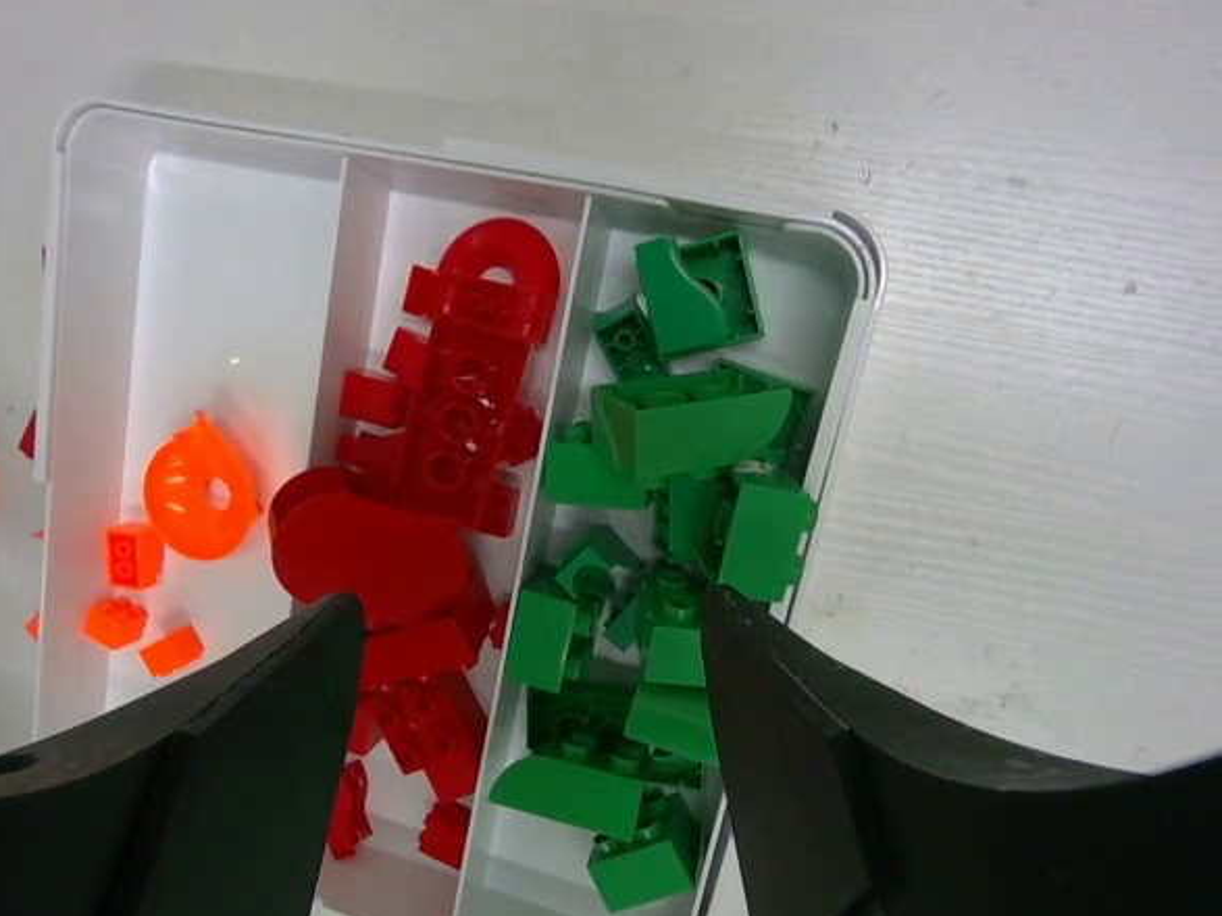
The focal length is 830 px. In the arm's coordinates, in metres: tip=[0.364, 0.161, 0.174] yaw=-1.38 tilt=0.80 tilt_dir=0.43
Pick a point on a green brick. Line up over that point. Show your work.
Green brick: at (654, 867)
Going straight down, the gripper lands at: (639, 515)
Error right in the image ~ 0.008 m
Error up in the image ~ -0.114 m
Image right, in the arm's axes = (cos(yaw), sin(yaw)) = (cos(-1.38), sin(-1.38)) = (0.190, -0.982)
Image up, in the arm's axes = (-sin(yaw), cos(yaw)) = (0.982, 0.190)
Move = error right * image right + error up * image up = 0.008 * (0.190, -0.982) + (-0.114) * (0.982, 0.190) = (-0.110, -0.030) m
Goal = tip + move = (0.364, 0.161) + (-0.110, -0.030) = (0.254, 0.131) m
Distance to move = sqrt((-0.110)**2 + (-0.030)**2) = 0.114 m
Already lined up (within 0.02 m)? 0.114 >= 0.02, so no
